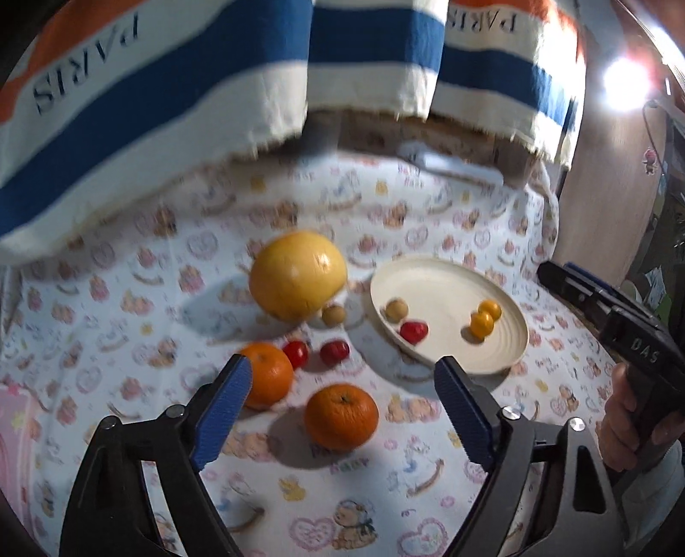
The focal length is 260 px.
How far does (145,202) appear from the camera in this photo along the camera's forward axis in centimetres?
20.2

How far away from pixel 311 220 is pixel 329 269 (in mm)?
83

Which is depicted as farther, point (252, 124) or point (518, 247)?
point (518, 247)

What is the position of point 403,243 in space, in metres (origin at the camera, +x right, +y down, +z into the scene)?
(0.083, -0.056, 0.337)

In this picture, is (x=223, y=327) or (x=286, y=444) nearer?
(x=286, y=444)

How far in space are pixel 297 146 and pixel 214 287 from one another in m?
0.180

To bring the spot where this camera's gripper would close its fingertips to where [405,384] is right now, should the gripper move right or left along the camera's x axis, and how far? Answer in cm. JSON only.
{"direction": "right", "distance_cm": 5.6}

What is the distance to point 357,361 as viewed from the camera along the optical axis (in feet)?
0.757

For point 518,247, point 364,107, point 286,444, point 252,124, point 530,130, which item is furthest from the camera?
point 518,247

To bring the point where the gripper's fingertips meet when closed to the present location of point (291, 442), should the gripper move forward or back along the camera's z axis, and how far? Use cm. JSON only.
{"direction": "forward", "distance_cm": 3.2}

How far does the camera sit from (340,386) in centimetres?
17.1

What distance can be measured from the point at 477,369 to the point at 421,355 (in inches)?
2.81

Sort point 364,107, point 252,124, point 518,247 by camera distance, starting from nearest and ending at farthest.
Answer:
1. point 252,124
2. point 364,107
3. point 518,247

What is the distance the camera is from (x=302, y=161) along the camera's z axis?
0.793 ft

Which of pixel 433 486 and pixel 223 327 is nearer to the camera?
pixel 433 486

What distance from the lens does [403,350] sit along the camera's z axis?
246 mm

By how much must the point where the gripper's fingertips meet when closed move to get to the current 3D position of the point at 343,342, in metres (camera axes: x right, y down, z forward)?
(0.002, 0.014, 0.090)

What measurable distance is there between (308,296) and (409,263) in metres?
0.174

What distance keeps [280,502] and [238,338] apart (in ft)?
0.505

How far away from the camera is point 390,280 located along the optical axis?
0.312 meters

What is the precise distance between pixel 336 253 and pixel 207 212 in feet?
0.451

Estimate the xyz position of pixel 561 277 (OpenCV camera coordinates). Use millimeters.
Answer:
(138, -5, 123)

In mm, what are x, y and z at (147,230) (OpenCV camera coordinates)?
(-206, -59, 220)

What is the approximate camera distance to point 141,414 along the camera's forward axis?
0.150 m

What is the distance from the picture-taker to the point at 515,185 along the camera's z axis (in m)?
0.351

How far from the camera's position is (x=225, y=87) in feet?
0.353

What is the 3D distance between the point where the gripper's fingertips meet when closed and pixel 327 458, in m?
0.090
